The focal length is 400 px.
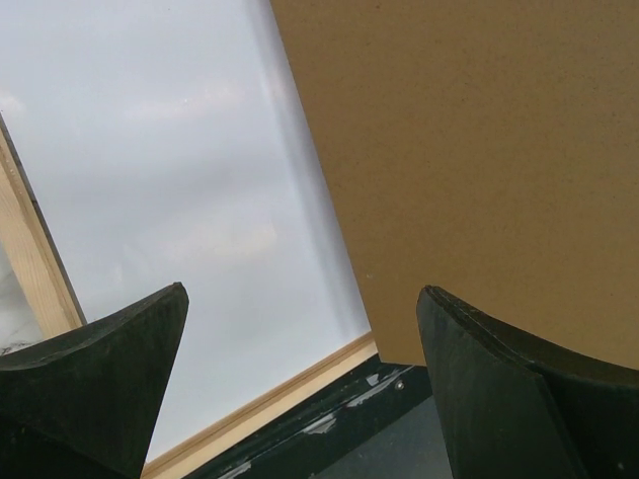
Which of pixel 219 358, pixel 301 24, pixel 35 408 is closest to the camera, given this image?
pixel 35 408

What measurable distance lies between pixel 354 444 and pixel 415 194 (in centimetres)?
30.7

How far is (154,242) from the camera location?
0.280 metres

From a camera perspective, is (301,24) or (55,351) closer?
(55,351)

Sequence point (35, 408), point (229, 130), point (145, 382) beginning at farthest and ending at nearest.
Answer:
point (229, 130) > point (145, 382) > point (35, 408)

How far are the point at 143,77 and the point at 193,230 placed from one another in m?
0.108

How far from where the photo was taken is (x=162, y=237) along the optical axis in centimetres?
28.2

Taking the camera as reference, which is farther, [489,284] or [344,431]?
[344,431]

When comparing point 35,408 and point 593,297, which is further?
point 593,297

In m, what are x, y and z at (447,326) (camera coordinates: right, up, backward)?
(0.038, -0.026, -0.116)

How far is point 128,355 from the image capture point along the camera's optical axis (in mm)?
101

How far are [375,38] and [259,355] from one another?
0.856ft

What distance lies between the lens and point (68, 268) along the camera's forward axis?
0.251 m

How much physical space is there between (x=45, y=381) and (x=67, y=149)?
0.713 feet

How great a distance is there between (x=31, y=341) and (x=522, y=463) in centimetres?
27.7

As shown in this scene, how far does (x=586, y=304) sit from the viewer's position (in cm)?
22.7

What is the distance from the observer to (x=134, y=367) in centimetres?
10.4

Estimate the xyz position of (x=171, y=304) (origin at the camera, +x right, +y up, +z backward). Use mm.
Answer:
(-50, -22, -133)

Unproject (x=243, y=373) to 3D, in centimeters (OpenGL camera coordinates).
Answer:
(-6.5, -11.5, -33.7)

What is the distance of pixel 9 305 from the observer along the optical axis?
23.6cm

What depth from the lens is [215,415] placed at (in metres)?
0.326

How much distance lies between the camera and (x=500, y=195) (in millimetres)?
231

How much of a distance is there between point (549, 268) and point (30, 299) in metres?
0.304
